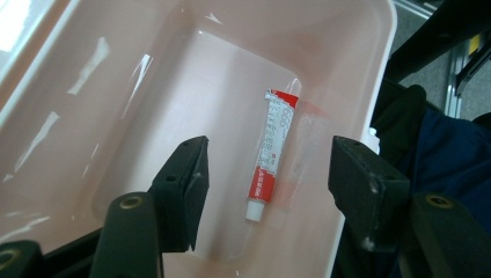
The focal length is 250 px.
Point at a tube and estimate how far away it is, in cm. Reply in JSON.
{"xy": [284, 101], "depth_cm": 25.9}
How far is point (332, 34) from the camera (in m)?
0.190
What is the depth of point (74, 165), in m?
0.187
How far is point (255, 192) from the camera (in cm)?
23.5
